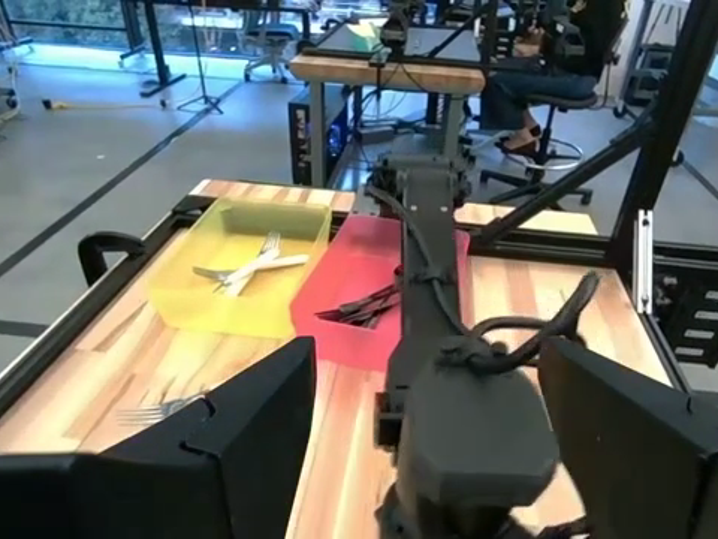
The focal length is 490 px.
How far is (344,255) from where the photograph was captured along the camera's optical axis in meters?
0.740

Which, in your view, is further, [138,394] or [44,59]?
[44,59]

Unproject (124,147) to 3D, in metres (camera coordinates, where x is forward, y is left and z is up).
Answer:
(3.237, 1.522, 0.794)

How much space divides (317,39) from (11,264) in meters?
1.649

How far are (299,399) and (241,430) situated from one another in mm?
25

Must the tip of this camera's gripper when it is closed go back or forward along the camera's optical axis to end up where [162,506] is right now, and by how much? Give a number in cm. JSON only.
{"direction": "back", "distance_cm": 6.1}

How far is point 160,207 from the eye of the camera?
8.463 feet

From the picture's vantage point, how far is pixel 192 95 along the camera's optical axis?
4.147m

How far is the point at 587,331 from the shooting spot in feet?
2.080

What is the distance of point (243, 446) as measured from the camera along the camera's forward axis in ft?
0.216

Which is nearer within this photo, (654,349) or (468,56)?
(654,349)

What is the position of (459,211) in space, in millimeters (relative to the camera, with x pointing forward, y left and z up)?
(898, -189, 107)

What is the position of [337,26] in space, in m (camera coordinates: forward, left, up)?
(2.410, 0.105, 1.203)

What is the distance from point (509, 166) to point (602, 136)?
110.8 cm

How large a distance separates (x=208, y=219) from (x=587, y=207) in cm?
237.9

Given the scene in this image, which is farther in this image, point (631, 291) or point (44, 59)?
point (44, 59)

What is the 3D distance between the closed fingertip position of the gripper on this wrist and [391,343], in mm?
429

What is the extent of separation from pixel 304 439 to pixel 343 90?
3055mm

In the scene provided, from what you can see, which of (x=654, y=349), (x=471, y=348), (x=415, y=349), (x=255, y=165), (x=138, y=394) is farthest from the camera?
(x=255, y=165)

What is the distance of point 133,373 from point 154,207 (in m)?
2.219

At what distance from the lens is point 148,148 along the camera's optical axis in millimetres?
3226

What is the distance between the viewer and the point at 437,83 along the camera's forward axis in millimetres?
1861

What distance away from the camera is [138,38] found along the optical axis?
4.554 m

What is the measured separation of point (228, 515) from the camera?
0.062 meters

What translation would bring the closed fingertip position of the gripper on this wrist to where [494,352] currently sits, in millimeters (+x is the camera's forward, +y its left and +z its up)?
(106, -45, -17)

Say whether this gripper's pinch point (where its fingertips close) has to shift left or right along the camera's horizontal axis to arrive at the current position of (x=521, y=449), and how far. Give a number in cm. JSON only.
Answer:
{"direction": "right", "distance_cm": 4.7}

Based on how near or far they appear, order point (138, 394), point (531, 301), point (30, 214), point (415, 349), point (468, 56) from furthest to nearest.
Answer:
1. point (30, 214)
2. point (468, 56)
3. point (531, 301)
4. point (138, 394)
5. point (415, 349)
